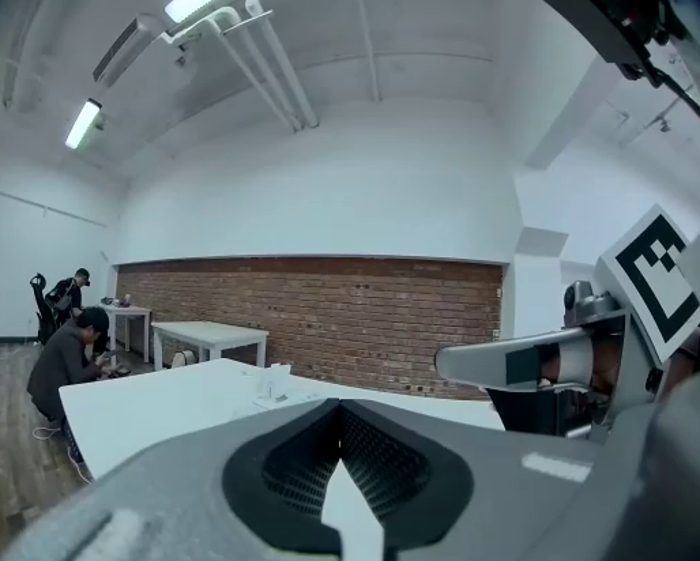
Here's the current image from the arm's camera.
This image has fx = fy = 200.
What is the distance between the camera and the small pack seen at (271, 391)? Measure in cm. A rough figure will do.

31

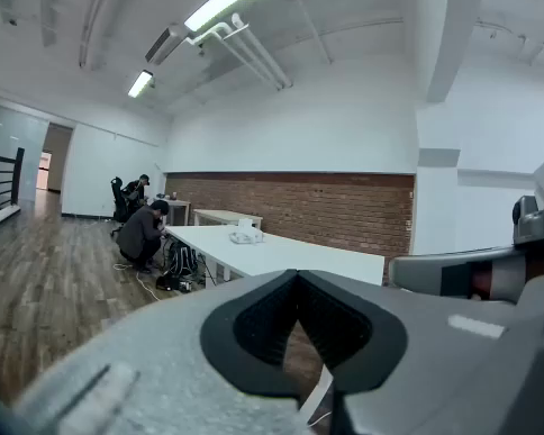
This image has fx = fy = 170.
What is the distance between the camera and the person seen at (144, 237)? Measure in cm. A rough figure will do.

175

